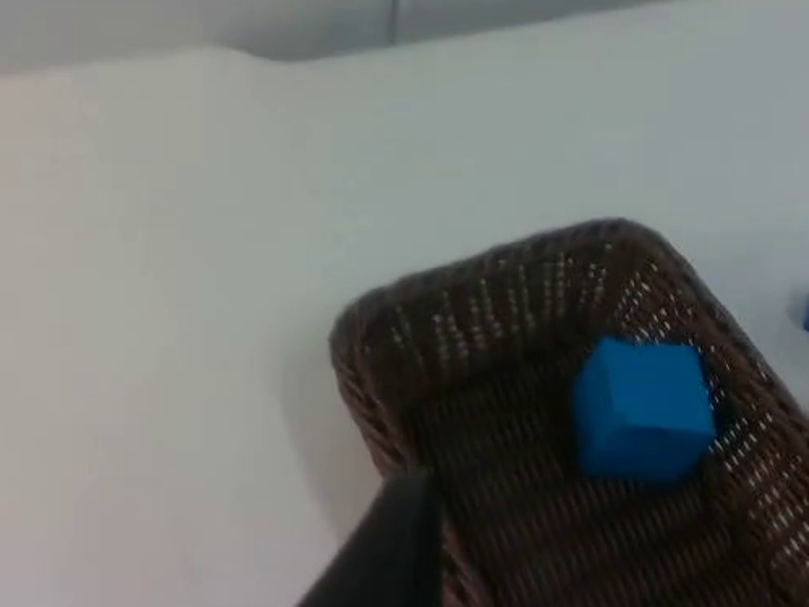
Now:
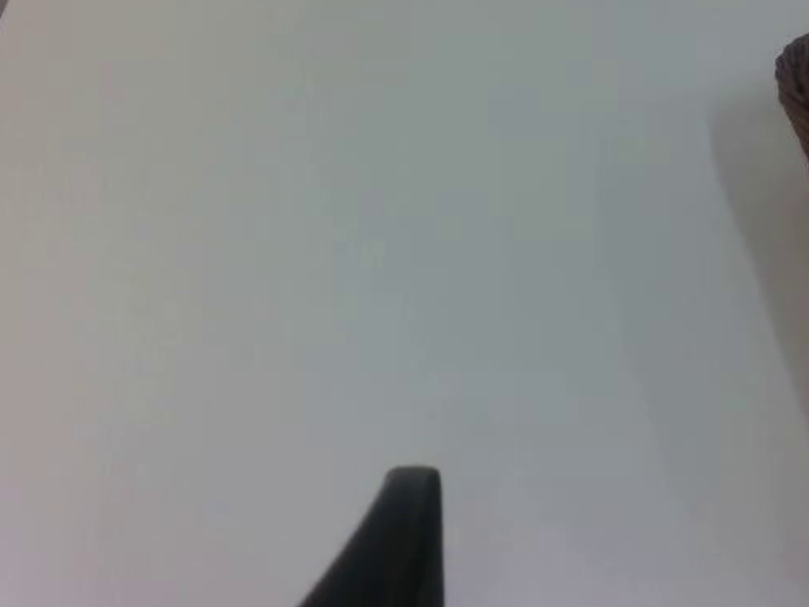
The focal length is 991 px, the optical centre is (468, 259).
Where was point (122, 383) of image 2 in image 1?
out of view
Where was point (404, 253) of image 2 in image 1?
out of view
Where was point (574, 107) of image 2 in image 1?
[118, 385]
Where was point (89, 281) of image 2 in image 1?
out of view
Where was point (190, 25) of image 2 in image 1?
out of view
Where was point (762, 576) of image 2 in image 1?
out of view
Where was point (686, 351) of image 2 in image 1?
out of view
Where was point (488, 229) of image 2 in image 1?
[26, 588]
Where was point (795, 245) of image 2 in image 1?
hidden
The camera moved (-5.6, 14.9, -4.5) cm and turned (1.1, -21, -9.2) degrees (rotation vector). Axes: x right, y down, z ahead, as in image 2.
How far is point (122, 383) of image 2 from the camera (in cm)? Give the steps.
Match in image 1: out of view, so can't triangulate
Depth by eye ≈ 47.1 cm
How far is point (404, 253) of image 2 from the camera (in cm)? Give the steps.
Match in image 1: out of view, so can't triangulate
Depth by eye ≈ 51.5 cm
